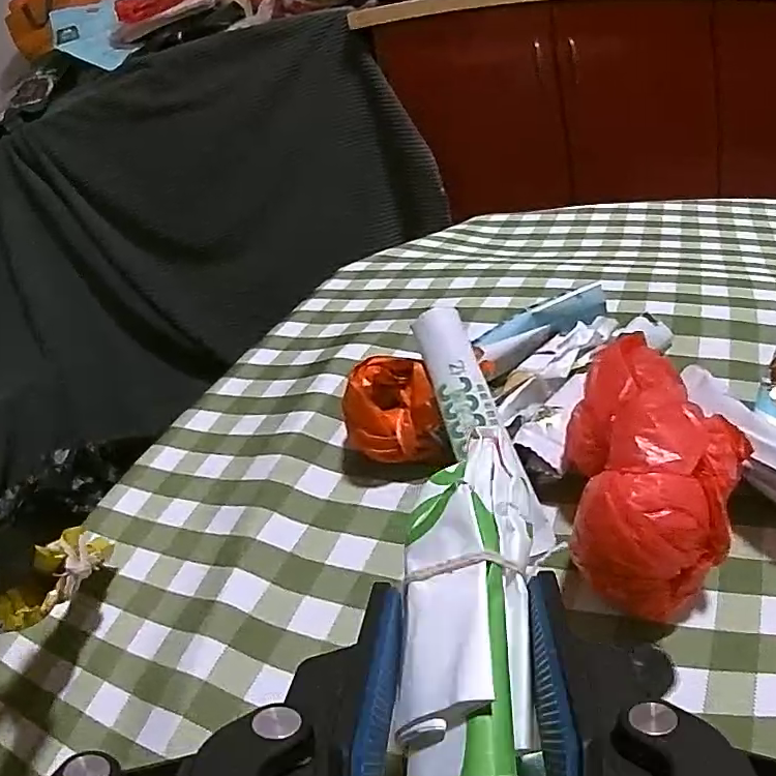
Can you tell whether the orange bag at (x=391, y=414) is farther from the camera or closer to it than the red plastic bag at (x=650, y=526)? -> Farther.
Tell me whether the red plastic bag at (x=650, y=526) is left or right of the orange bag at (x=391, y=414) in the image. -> Right.
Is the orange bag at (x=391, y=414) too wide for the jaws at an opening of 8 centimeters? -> No.
